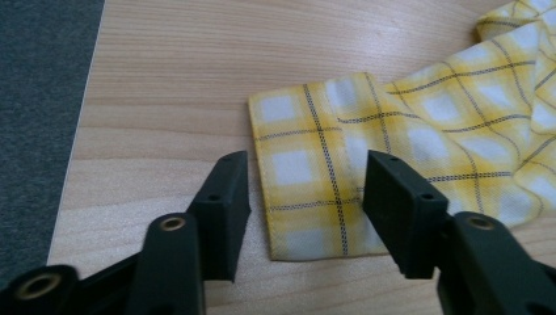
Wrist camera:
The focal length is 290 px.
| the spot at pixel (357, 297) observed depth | 102 millimetres. |
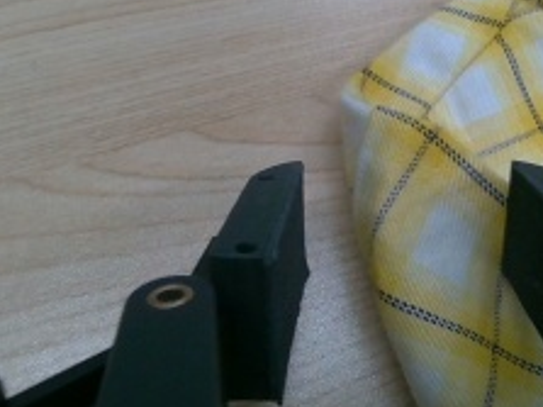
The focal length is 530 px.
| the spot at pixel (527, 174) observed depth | 83 millimetres. |
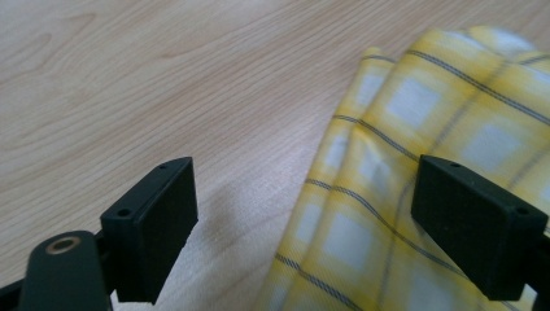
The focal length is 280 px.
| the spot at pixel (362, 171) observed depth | 99 millimetres. |
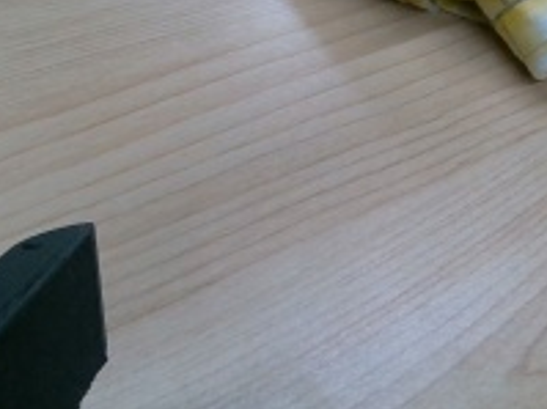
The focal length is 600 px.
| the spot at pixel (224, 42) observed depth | 204 millimetres. |
